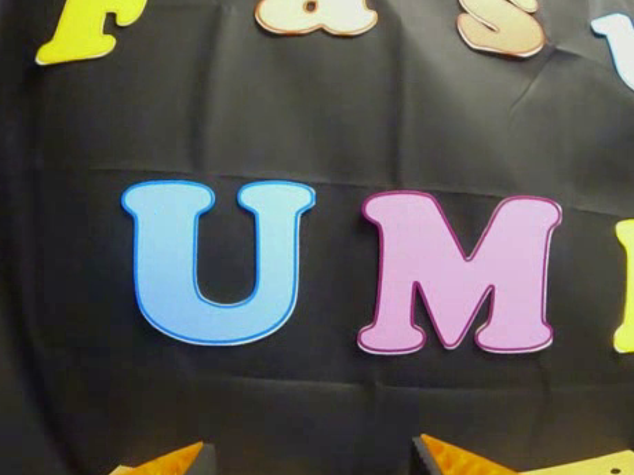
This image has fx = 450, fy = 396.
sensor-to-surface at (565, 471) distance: 65.2 cm
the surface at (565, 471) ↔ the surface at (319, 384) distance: 55.0 cm
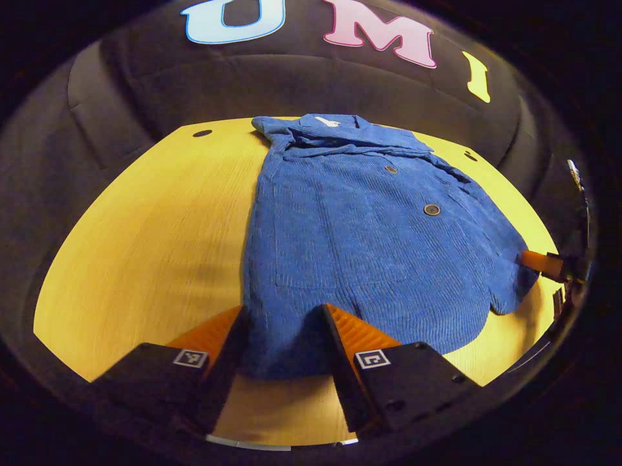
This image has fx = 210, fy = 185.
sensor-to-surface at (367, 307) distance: 14.8 cm
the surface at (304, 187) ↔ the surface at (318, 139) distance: 13.9 cm
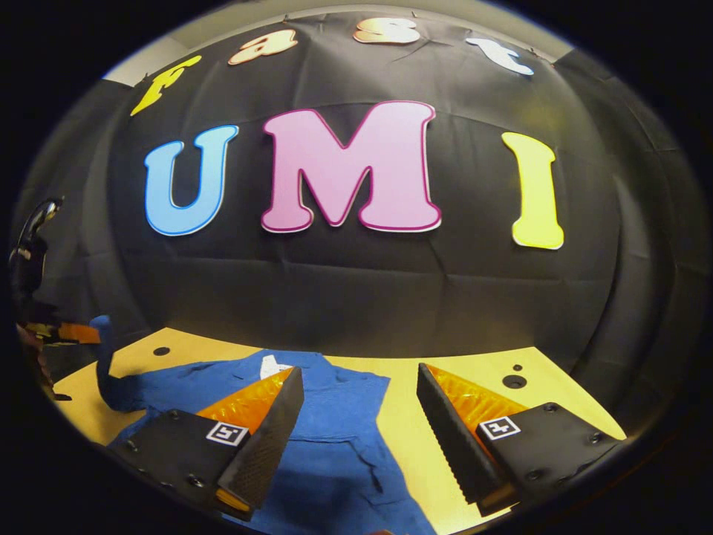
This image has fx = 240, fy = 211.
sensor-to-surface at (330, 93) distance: 39.7 cm
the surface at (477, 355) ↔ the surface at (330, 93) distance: 75.7 cm
